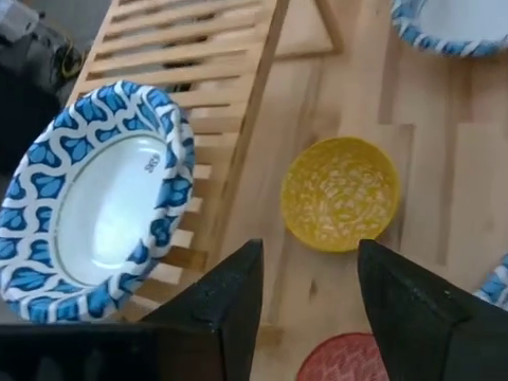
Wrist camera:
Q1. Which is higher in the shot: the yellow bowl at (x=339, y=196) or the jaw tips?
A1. the yellow bowl at (x=339, y=196)

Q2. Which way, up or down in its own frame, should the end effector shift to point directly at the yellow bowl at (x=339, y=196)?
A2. down

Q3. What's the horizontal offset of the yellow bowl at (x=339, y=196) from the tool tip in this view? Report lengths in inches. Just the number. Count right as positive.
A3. 2.2

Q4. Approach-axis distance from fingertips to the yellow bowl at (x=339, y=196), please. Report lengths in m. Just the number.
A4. 0.268

